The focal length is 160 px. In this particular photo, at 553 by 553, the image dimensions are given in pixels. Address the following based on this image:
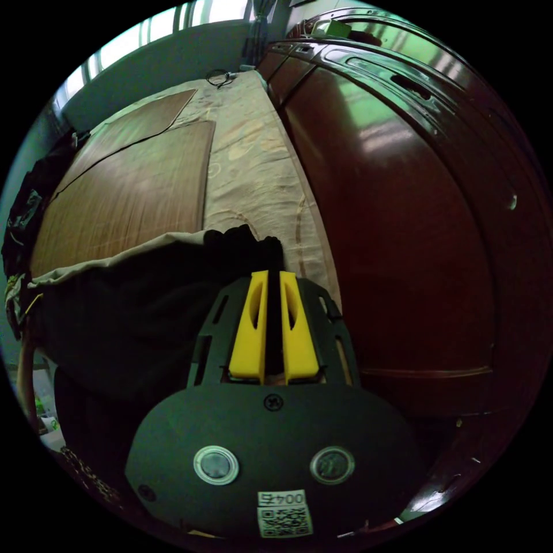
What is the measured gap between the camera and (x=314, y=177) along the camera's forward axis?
200 mm

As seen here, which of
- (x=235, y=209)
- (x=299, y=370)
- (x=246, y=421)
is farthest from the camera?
(x=235, y=209)

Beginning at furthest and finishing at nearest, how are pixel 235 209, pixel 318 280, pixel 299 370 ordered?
pixel 235 209
pixel 318 280
pixel 299 370

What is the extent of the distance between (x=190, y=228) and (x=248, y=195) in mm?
113

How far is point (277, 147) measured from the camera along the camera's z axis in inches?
8.93

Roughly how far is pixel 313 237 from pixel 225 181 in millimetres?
198

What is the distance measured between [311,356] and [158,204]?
0.364 m

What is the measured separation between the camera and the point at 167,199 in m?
0.250

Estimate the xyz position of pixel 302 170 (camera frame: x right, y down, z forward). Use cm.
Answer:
(3.5, -16.6, 20.8)

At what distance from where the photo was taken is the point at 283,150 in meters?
0.223

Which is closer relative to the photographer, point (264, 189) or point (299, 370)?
point (299, 370)

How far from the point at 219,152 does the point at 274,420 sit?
42.5 centimetres

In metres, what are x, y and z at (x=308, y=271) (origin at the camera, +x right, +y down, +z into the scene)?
(0.035, -0.011, 0.187)

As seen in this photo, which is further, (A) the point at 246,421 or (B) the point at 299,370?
(B) the point at 299,370

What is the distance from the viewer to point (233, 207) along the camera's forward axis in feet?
0.766

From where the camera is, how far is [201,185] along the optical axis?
0.261 meters

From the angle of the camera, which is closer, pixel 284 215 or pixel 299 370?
pixel 299 370

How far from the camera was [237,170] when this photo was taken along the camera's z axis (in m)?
0.246

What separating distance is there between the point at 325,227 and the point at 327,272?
0.058 metres

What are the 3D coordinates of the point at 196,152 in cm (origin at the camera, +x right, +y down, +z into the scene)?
(-19.8, -30.8, 28.3)

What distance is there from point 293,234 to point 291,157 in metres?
0.143

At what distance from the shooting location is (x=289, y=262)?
193mm

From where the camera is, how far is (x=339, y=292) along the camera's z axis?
0.179 meters
